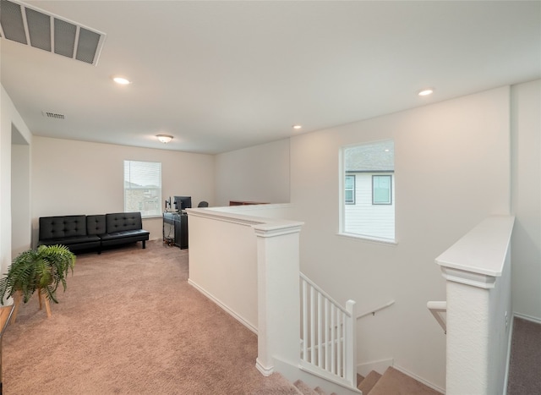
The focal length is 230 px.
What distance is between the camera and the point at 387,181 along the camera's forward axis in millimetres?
3828

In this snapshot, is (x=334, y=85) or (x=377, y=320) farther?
(x=377, y=320)

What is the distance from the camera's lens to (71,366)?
1.78 m

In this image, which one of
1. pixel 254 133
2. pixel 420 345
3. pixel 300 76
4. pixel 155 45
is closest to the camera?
pixel 155 45

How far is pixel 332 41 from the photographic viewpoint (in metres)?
1.78

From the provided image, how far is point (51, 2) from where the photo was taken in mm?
1405

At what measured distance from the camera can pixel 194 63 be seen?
6.88 ft

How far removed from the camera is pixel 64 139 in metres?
5.16

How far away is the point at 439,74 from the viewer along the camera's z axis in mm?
2322

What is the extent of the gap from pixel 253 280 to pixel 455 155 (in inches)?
114

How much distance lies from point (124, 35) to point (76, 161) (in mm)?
4934

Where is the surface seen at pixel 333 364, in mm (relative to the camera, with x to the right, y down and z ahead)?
(640, 1693, 2379)

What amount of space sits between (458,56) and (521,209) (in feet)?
6.08

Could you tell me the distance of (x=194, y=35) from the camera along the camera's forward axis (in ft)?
5.61

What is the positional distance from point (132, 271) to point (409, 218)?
445 centimetres

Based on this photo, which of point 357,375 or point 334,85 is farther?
point 357,375

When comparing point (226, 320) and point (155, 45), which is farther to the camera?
point (226, 320)

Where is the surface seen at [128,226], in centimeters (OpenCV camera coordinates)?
(-345, 70, 567)

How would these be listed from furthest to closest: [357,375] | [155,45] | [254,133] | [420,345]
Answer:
[254,133]
[357,375]
[420,345]
[155,45]

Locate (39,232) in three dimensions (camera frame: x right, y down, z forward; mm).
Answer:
(-4631, 694, 4688)

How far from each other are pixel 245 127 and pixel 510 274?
397 cm

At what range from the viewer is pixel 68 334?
2.18 m

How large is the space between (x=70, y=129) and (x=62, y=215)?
2035mm
